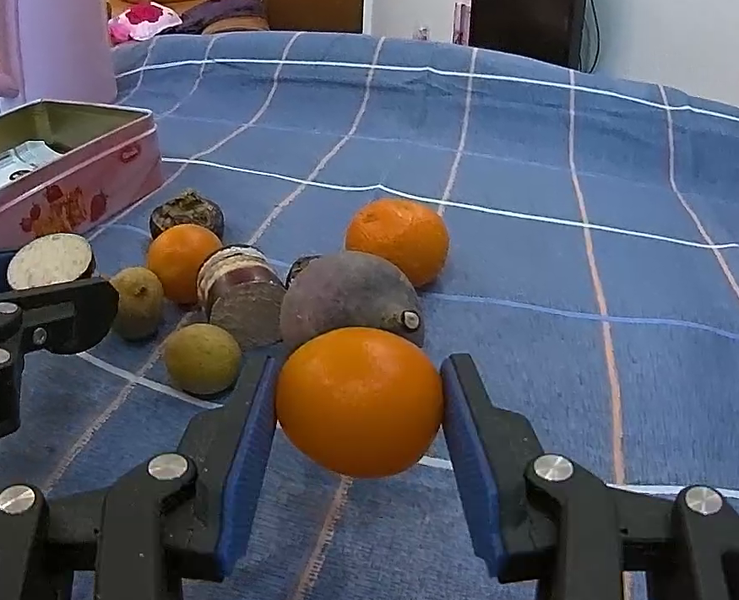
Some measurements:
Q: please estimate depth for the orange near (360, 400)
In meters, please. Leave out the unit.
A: 0.102
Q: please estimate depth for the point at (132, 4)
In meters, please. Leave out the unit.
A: 2.985
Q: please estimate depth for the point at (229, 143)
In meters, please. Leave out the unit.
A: 0.370
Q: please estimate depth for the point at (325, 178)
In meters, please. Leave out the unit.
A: 0.325
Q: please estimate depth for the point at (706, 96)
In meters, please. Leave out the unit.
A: 1.069
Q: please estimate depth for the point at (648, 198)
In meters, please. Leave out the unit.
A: 0.329
